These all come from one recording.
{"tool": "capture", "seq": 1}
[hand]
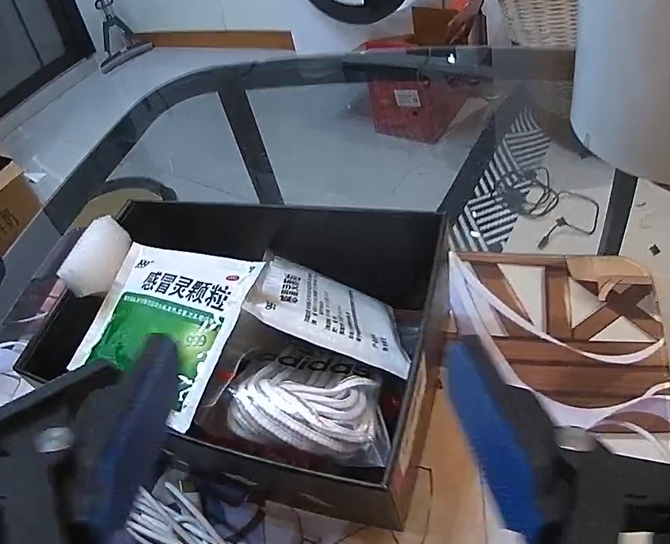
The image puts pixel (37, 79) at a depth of 180.9 centimeters.
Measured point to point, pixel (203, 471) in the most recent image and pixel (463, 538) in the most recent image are 11.5 centimeters apart.
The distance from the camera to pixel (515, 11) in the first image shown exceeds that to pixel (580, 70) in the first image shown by 45.7 centimeters.
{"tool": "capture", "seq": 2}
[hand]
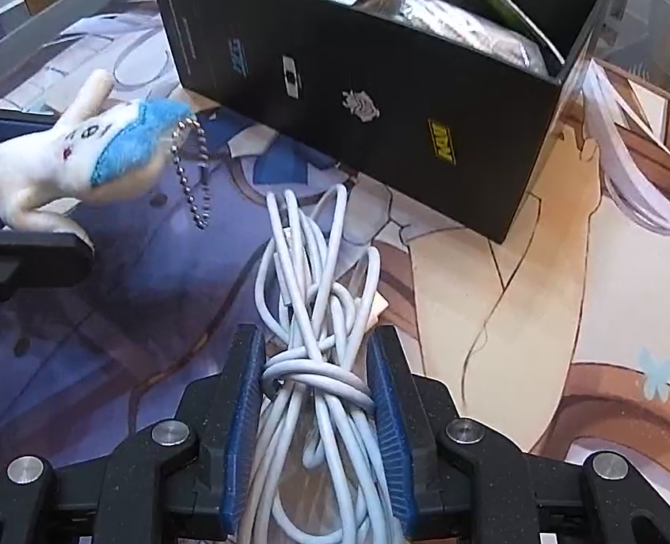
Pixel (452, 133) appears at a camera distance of 14.8 centimeters.
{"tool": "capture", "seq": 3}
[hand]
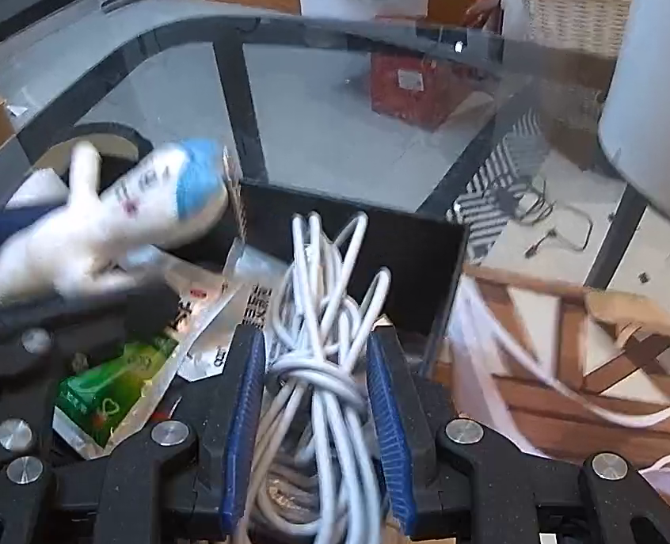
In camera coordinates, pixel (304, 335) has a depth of 11.9 centimeters.
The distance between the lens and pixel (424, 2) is 106.1 centimeters.
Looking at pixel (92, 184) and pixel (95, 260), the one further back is pixel (92, 184).
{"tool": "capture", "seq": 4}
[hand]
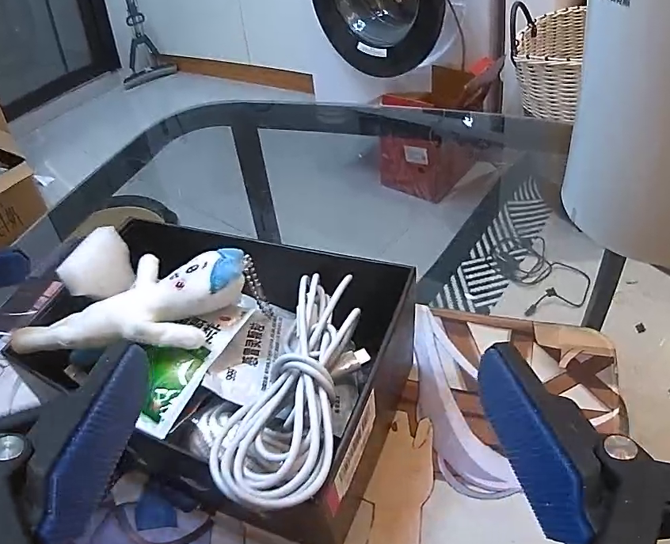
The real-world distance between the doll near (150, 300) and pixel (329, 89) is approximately 139.2 centimeters.
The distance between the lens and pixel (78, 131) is 174.4 centimeters.
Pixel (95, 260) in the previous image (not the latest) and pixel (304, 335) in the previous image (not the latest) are 6.6 centimeters apart.
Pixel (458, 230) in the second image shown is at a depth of 17.8 centimeters.
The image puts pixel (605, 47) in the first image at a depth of 26.5 centimeters.
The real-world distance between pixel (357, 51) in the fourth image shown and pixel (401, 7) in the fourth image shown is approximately 19.4 centimeters.
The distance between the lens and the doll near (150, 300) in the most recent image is 20.6 centimeters.
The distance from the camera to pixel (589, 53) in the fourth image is 28.1 centimeters.
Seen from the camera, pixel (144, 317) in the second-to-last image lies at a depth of 12.7 centimeters.
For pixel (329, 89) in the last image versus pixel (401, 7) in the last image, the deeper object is pixel (329, 89) in the last image.
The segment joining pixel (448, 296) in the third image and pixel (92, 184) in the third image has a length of 12.5 centimeters.
